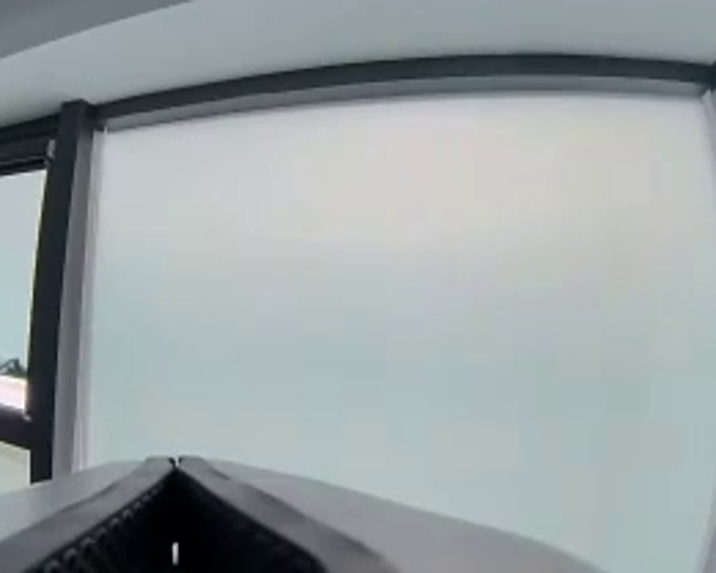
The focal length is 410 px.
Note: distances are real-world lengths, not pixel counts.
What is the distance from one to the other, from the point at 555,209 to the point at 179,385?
0.897m

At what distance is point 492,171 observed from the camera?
922mm

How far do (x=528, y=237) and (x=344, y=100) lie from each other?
489 mm

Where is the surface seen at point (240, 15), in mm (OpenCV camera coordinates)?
(-173, -483, 632)

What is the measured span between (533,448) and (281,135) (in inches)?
33.70

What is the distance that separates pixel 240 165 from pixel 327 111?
240mm

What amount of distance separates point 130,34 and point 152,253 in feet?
1.648

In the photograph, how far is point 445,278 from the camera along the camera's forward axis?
905 millimetres

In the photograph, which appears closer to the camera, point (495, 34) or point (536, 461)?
point (495, 34)

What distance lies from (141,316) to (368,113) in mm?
710

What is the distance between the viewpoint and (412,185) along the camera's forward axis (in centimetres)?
91.5

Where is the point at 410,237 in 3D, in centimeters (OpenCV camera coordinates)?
(10.9, -10.1, 90.8)

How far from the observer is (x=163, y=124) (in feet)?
2.985

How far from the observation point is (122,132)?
0.906 meters

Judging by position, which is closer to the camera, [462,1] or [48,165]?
[462,1]

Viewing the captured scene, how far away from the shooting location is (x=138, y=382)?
34.15 inches

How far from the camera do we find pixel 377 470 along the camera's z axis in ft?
2.876

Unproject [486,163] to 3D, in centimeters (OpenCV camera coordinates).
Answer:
(28.5, -25.4, 92.2)

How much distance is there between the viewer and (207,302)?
2.902ft

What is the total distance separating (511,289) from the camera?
2.973 feet
